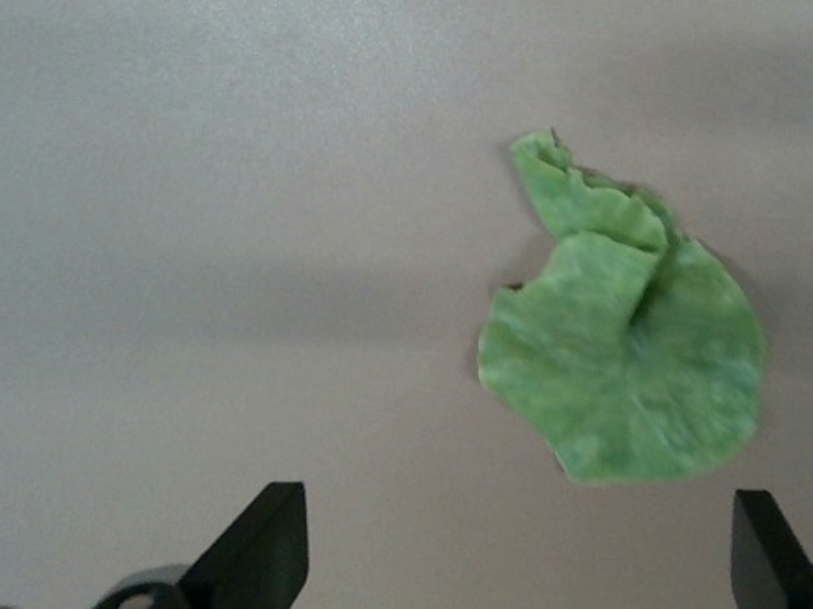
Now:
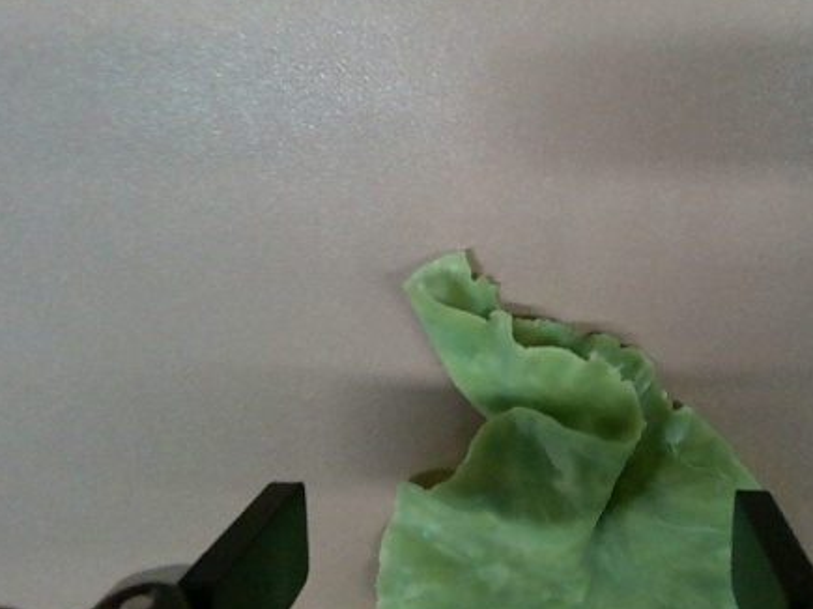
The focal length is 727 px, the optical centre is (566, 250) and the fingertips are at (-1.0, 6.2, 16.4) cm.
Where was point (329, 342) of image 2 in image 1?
[452, 190]
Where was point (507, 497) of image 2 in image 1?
[572, 295]
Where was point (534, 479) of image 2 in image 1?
[591, 282]
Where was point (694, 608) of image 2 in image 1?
[693, 384]
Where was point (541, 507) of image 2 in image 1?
[595, 301]
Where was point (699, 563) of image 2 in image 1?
[698, 352]
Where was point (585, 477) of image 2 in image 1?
[626, 281]
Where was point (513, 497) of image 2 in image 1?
[576, 295]
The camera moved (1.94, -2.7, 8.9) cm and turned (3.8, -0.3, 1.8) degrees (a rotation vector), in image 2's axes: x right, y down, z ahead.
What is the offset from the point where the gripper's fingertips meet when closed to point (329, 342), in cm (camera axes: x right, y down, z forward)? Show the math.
Match in image 1: (452, 190)
Lens distortion: small
With the camera's turn undone = (452, 190) rotated by (-3.8, 0.3, -1.8) degrees = (455, 242)
Shift in x = 455 - 329 = 126 px
Pixels from centre = 455 - 566 = -111 px
Depth = (focal length * move right - pixels from centre * move ahead) / shift = (727 * 1.94 - (-111) * 8.9) / 126 = (1410.38 - (-987.9)) / 126 = 2398.28 / 126 = 19.0 cm
Right of the camera = (x - centre x) * depth / focal length = (329 - 566) * 19.0 / 727 = -6.2 cm
Down from the camera = (y - centre y) * depth / focal length = (342 - 250) * 19.0 / 727 = 2.4 cm
From the fingertips = (right, down, depth) - fingertips = (-6.2, 2.4, 19.0) - (-1.0, 6.2, 16.4) = (-5.2, -3.8, 2.6) cm
Between the fingers? no
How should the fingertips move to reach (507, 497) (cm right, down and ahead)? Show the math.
Match in image 1: (572, 295)
Lens distortion: small
With the camera's turn undone = (572, 295) rotated by (-3.8, 0.3, -1.8) degrees = (578, 343)
Shift in y = 343 - 497 = -154 px
Pixels from centre = 343 - 250 = 93 px
Depth = (focal length * move down - pixels from centre * move ahead) / shift = (727 * (-2.7) - 93 * 8.9) / (-154) = (-1962.9 - 827.7) / (-154) = -2790.6 / (-154) = 18.1 cm
Right of the camera = (x - centre x) * depth / focal length = (507 - 566) * 18.1 / 727 = -1.5 cm
Down from the camera = (y - centre y) * depth / focal length = (497 - 250) * 18.1 / 727 = 6.1 cm
From the fingertips = (right, down, depth) - fingertips = (-1.5, 6.1, 18.1) - (-1.0, 6.2, 16.4) = (-0.5, -0.1, 1.7) cm
Between the fingers? no
